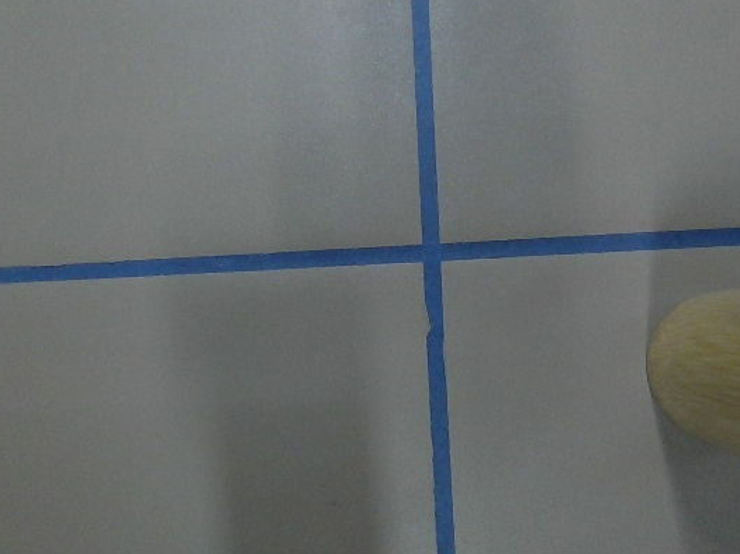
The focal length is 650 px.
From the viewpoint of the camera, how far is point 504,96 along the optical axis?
0.370 meters

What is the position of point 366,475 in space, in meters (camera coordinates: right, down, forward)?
(-0.002, 0.112, 0.368)

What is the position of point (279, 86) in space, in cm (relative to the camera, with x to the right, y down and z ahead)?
(-5.3, -11.2, 38.1)

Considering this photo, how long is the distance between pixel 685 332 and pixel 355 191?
0.618ft

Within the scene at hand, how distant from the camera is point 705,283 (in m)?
0.356

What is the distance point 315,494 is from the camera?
370mm

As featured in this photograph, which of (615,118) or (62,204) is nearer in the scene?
(615,118)

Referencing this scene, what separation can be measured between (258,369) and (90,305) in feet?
0.352

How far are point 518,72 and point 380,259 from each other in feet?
0.437

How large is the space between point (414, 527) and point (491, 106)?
0.793ft

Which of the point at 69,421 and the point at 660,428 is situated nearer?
the point at 660,428

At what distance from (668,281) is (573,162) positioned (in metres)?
0.084

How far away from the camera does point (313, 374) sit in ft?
1.222

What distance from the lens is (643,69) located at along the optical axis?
36.3 centimetres

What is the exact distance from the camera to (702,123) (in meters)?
0.359

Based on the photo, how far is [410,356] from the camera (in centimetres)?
36.8

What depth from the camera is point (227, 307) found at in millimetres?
378

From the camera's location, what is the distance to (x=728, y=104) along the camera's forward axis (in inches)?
14.12

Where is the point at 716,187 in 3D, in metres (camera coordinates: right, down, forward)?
(0.191, -0.049, 0.357)

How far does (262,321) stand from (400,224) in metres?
0.097
